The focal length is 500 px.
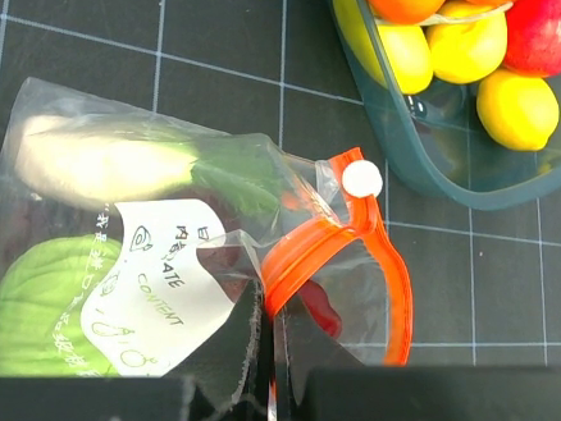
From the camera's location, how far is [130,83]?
1.217 feet

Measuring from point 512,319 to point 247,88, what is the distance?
34.8 cm

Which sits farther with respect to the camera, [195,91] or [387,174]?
[387,174]

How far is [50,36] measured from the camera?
0.352 m

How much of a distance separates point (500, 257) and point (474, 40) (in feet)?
0.707

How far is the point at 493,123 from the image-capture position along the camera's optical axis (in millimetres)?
493

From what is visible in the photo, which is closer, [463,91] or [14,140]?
[14,140]

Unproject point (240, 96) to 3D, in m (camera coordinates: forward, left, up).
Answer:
(0.409, 0.032, 0.091)

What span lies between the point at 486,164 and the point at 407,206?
11.9 cm

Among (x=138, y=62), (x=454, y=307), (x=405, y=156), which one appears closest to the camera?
(x=138, y=62)

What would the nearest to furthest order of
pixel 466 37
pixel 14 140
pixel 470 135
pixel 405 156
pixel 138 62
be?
pixel 14 140 → pixel 138 62 → pixel 405 156 → pixel 466 37 → pixel 470 135

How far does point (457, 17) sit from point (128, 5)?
0.894 feet

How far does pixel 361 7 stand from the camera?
1.260 feet

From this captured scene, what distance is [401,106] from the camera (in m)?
0.383

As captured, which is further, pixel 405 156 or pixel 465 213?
pixel 465 213

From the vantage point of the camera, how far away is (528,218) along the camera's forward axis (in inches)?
21.24

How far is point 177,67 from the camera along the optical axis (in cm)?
39.0

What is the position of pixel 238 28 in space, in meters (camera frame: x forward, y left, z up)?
(0.420, 0.034, 0.149)

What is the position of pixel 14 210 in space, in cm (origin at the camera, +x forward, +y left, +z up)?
(30.9, 16.4, 0.0)

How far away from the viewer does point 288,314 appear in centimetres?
11.6

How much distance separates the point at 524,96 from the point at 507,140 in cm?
4.4

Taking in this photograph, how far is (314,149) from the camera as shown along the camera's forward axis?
1.418ft

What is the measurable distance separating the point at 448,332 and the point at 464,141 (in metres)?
0.193
